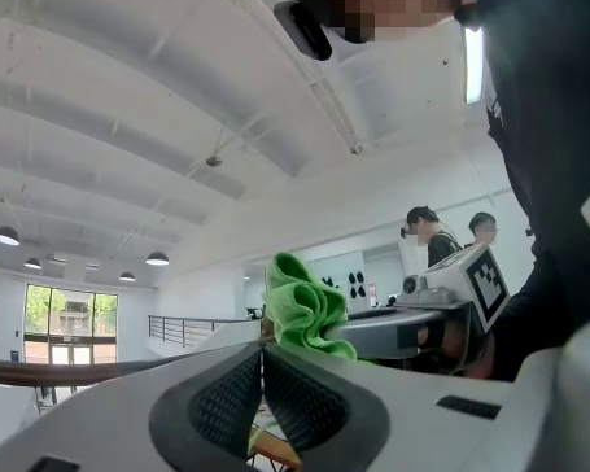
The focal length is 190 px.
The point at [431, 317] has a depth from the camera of 14.2 centimeters.
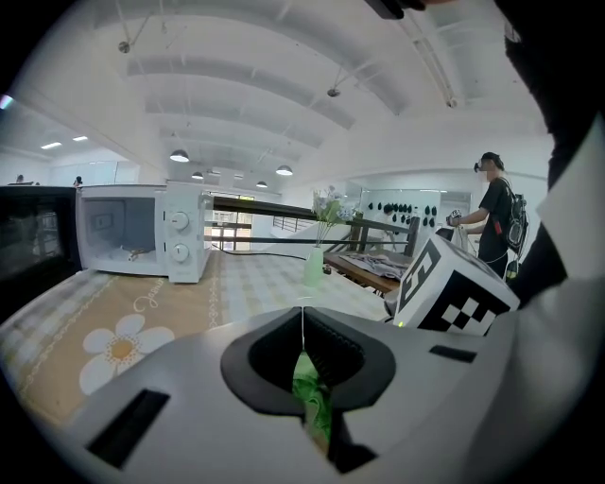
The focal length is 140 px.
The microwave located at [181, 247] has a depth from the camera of 27.7 centimeters.
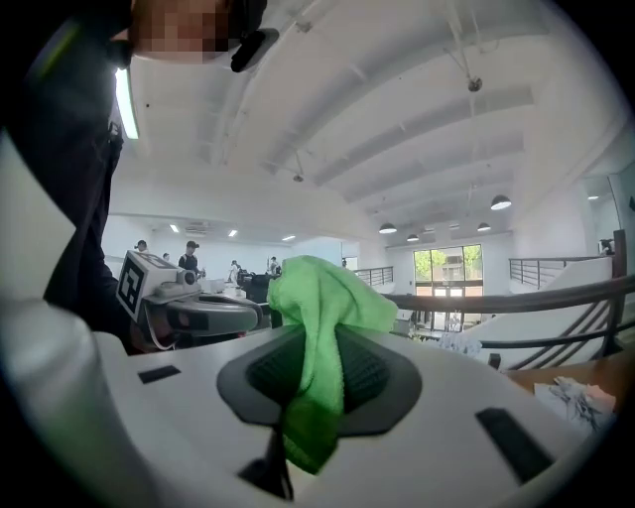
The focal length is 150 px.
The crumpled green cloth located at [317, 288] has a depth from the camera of 10.5 centimeters.
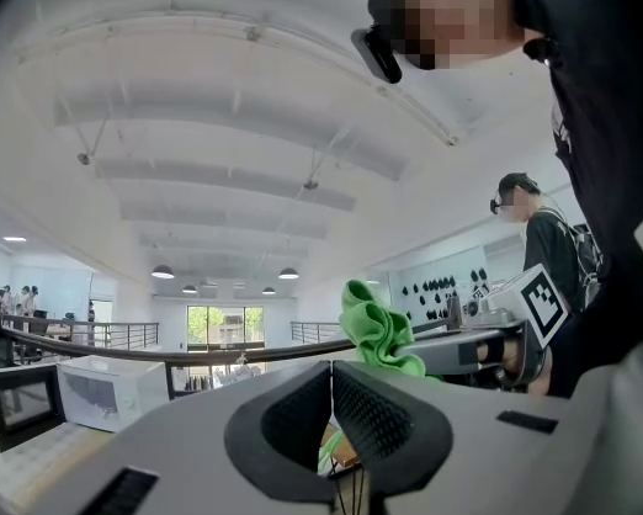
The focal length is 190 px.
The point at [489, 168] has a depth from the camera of 173.1 centimeters.
